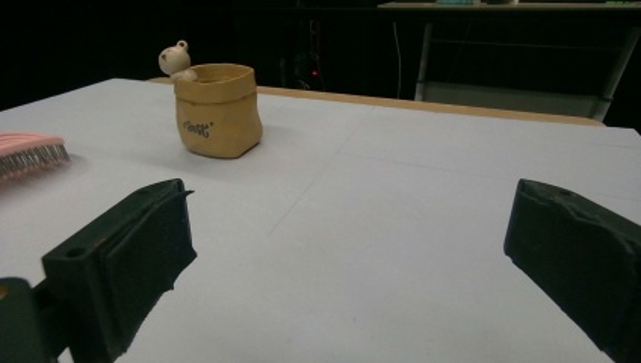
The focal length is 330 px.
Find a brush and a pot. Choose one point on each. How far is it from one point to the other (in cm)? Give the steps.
Brush: at (30, 155), depth ≈ 30.3 cm
Pot: at (216, 109), depth ≈ 29.8 cm
Gap across the image ≈ 18.0 cm
Depth gap = 30.3 - 29.8 = 0.5 cm
Distance = √(gap across the image² + depth gap²) = √(18.0² + 0.5²) = 18.0 cm
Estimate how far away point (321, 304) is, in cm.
17.8
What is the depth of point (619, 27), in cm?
127.4
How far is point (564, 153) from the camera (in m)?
0.31
